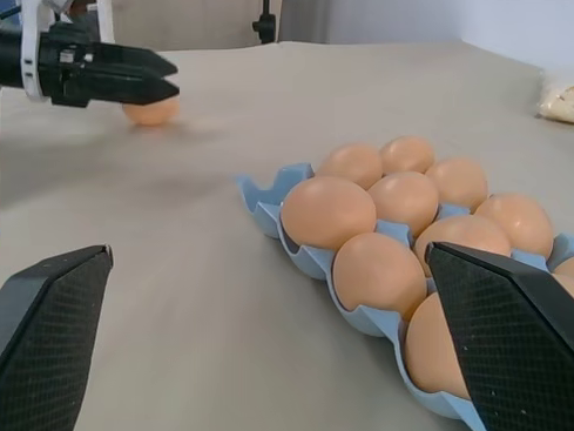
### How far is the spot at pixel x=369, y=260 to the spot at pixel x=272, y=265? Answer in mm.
75 mm

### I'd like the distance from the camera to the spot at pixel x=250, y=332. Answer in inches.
8.8 in

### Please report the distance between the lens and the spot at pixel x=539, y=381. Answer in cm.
6.9 cm

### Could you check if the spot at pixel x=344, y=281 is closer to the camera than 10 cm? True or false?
false

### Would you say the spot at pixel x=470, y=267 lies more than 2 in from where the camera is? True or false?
true

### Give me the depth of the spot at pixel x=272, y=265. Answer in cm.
26.9 cm

